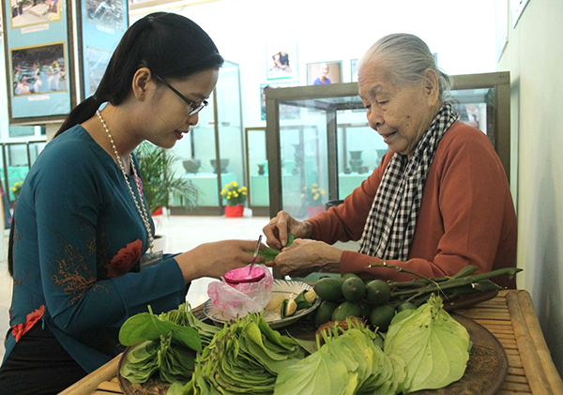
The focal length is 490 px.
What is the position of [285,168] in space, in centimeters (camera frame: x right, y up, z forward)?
(2, 17, 284)

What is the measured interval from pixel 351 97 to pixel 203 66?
125 cm

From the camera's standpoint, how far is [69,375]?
1361 mm

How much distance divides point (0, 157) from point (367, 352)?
10786 mm

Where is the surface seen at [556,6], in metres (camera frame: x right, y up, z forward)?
(0.80, 0.56, 1.41)

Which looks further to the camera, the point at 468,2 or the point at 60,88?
the point at 468,2

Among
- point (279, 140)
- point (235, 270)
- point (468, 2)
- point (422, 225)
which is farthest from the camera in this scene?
point (468, 2)

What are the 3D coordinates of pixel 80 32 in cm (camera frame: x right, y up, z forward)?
(-137, 112, 330)

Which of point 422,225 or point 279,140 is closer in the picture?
point 422,225

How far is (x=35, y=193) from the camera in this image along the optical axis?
1.31 meters

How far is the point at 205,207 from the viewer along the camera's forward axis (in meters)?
9.37

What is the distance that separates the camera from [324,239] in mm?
2225

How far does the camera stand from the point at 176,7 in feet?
30.2

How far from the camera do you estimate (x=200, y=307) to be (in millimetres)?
1397

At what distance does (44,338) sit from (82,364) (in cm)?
13

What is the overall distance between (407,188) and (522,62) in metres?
1.09

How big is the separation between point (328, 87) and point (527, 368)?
71.1 inches

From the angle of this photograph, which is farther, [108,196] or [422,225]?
[422,225]

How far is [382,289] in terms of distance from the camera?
3.61ft

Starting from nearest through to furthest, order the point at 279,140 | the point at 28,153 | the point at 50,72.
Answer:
the point at 279,140
the point at 50,72
the point at 28,153

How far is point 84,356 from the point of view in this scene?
1359 mm

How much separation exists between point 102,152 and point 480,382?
1.18m

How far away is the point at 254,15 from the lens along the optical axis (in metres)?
9.02
